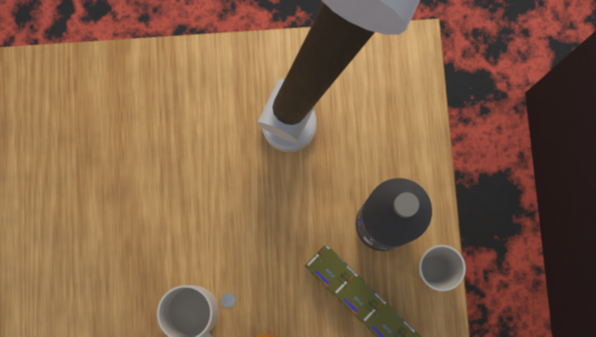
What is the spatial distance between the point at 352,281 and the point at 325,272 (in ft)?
0.147

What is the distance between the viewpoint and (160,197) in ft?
4.264

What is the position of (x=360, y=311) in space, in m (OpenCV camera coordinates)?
(0.097, 0.221, 1.228)

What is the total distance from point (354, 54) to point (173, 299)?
668 millimetres

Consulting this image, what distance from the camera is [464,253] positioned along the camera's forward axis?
1924 mm

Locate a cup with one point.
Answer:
(442, 267)

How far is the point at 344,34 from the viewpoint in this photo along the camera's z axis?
26.13 inches

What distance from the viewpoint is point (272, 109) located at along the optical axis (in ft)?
3.855

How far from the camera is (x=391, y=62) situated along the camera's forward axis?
1331 millimetres

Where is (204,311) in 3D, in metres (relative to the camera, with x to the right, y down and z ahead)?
(-0.150, 0.229, 1.268)

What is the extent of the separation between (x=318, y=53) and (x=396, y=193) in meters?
0.317

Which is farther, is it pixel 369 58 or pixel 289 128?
pixel 369 58

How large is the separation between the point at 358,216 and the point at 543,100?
82.0 centimetres

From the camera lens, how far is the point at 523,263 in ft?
6.297

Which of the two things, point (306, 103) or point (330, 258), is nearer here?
point (306, 103)

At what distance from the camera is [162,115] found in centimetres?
132.0

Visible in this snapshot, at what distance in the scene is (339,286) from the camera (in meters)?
1.234

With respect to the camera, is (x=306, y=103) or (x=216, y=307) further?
(x=216, y=307)
